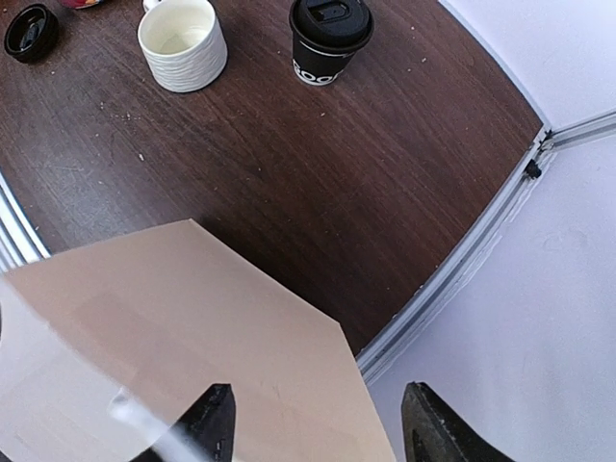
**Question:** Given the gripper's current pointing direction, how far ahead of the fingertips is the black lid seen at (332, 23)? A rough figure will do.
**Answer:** 0.27 metres

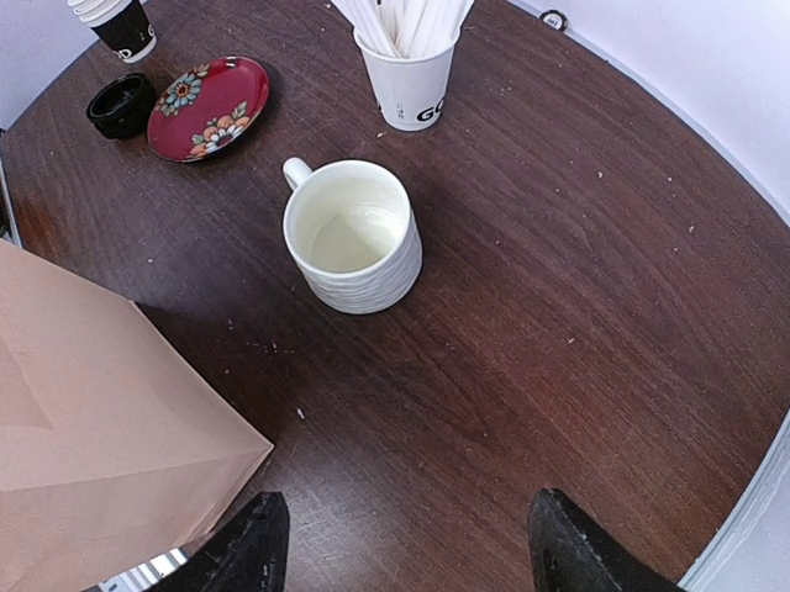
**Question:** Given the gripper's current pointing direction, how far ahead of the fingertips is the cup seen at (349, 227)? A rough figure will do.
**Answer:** 0.27 metres

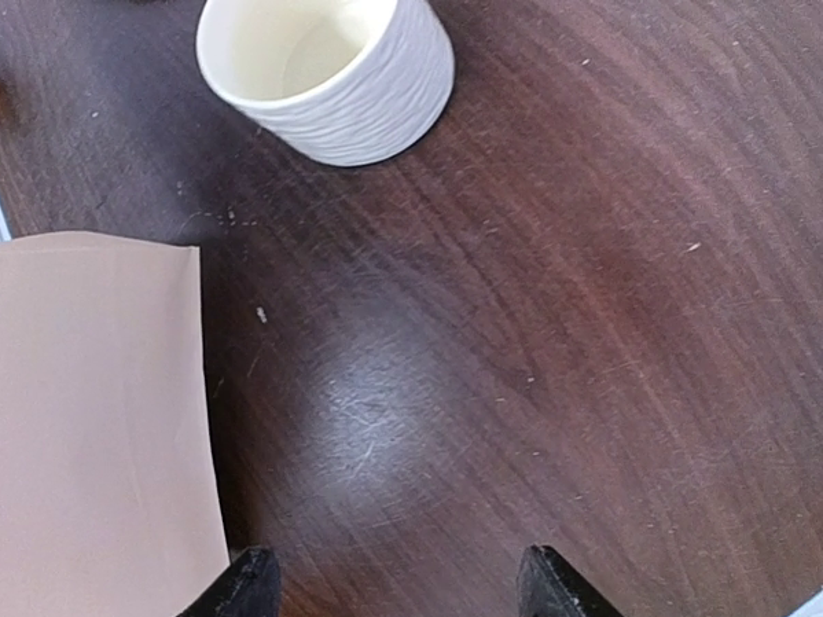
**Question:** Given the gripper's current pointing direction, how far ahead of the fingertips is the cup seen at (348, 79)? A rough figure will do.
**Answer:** 0.11 metres

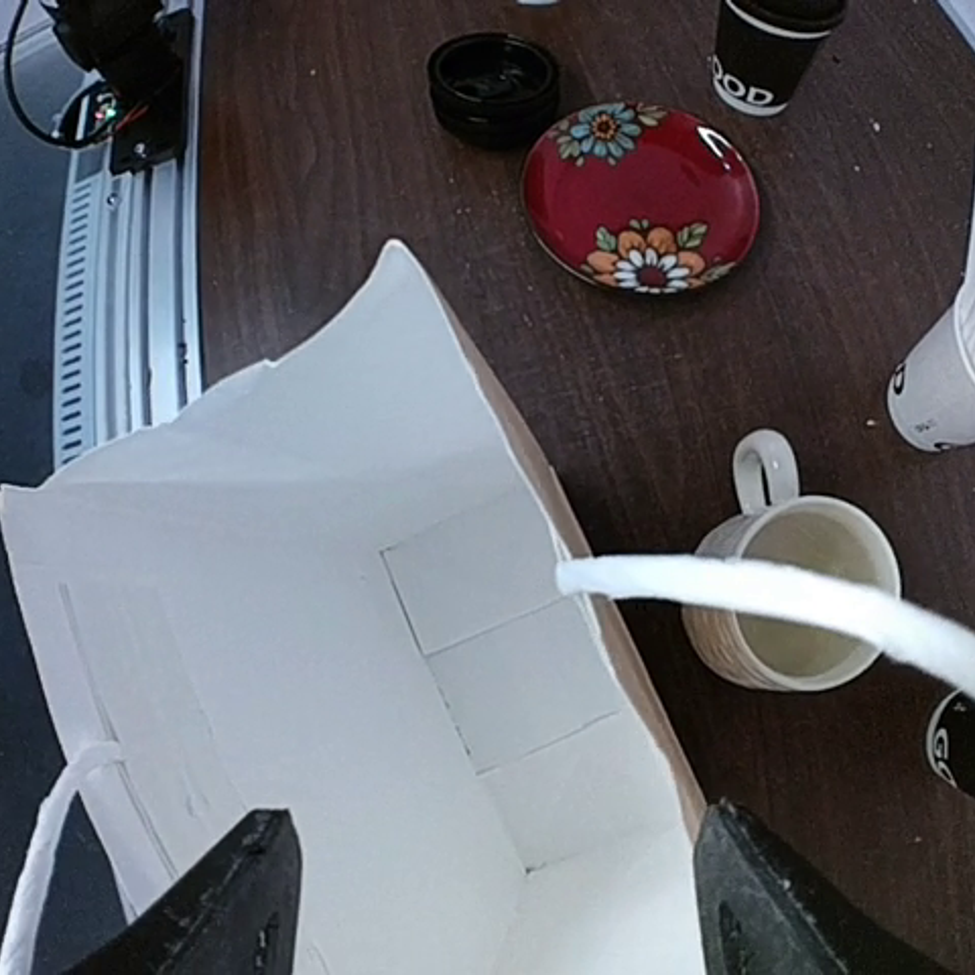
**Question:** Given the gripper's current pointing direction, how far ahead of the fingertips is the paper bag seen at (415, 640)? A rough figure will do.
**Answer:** 0.23 metres

